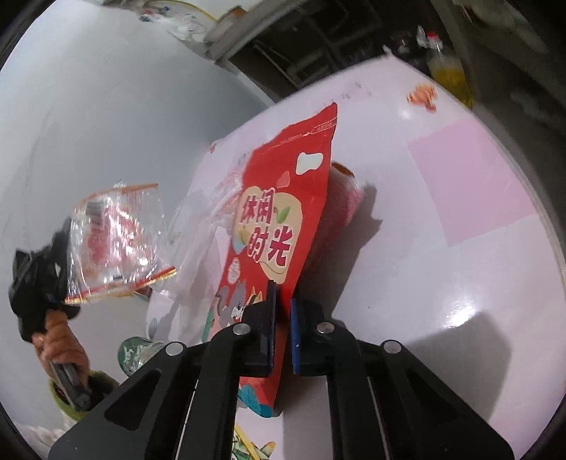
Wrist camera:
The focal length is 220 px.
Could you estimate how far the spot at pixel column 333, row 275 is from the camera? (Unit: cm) ~14.6 centimetres
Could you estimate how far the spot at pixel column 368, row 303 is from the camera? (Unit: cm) ~11.9 centimetres
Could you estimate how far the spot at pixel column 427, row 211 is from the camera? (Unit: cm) ~11.6 centimetres
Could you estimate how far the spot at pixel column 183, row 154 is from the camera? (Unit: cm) ~59.2 centimetres
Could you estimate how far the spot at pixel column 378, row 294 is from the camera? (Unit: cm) ~11.7 centimetres
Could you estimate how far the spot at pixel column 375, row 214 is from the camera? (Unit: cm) ~14.4 centimetres
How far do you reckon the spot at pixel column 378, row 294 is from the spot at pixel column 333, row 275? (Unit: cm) ~3.6 centimetres
